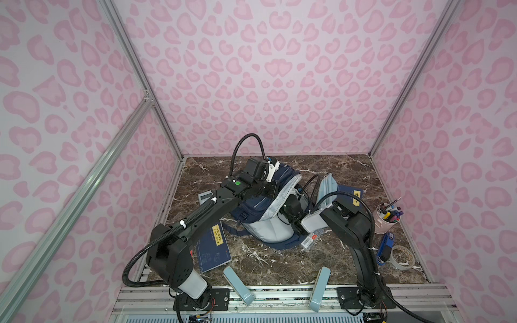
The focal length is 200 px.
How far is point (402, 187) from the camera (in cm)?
101.4
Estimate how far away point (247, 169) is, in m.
0.624
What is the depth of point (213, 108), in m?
1.032
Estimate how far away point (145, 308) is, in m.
0.736
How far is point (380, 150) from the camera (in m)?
1.193
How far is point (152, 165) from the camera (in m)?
1.005
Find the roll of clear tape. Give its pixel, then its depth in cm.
(402, 257), 84.4 cm
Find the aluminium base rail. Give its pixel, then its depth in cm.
(283, 298), 76.5 cm
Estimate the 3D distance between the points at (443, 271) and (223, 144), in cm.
117.8
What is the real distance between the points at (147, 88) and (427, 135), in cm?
124.3
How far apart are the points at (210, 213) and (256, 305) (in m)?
0.466
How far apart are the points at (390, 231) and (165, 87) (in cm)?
123.5
